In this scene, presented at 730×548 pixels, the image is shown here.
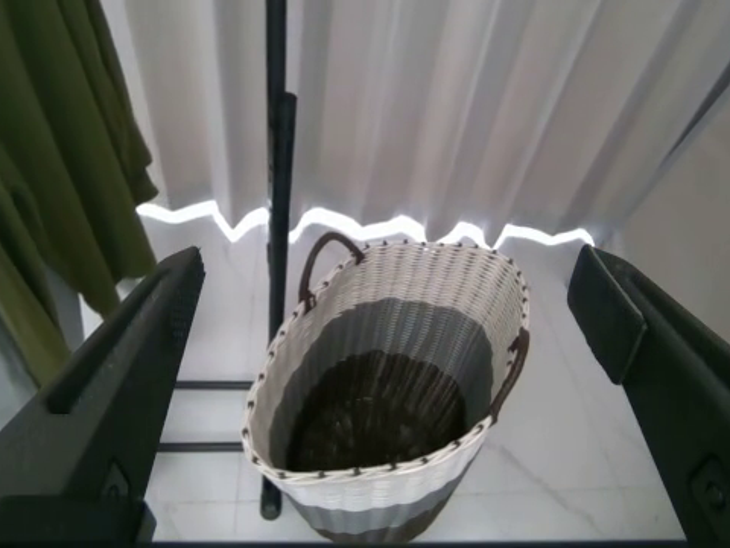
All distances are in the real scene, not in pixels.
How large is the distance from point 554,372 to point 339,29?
3.303ft

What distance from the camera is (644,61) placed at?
3.980 feet

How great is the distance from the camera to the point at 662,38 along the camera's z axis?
117.2cm

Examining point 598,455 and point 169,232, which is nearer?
point 598,455

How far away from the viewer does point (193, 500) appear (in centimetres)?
96.1

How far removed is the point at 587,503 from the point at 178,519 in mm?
855

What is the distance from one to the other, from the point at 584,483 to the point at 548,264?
72.9 centimetres

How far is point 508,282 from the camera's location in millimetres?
895

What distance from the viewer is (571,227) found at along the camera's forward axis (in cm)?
163.4

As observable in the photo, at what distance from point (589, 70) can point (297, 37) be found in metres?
0.71

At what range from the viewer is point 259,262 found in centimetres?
140.7

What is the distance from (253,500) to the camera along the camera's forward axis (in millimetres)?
989

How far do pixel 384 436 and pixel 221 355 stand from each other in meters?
0.44

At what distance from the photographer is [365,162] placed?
4.523 feet

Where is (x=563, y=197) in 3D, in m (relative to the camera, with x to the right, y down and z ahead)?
(0.613, -0.238, 1.530)

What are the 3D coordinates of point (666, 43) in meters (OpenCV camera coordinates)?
(0.724, -0.554, 1.183)

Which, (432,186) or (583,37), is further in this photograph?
(432,186)

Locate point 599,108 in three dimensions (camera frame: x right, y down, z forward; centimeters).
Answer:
(61.8, -43.5, 129.9)

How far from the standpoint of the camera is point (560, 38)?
1.15 metres

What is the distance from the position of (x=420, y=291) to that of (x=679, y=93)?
0.94 m

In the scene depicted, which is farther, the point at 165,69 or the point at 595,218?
the point at 595,218
